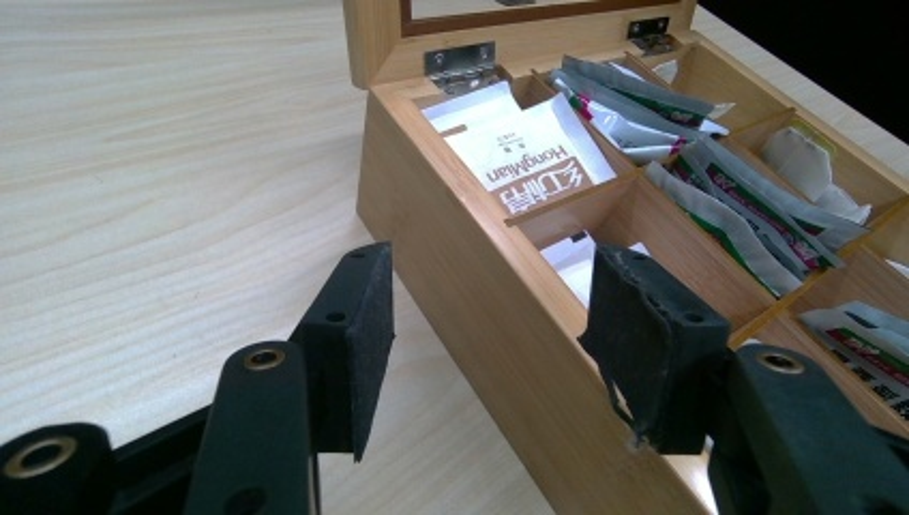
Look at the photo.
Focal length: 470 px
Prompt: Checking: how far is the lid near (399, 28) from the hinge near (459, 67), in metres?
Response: 0.033 m

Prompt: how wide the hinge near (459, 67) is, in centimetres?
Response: 1.9 cm

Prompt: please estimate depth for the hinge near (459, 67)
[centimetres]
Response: 20.2 cm

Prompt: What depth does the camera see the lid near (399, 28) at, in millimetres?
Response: 180 mm

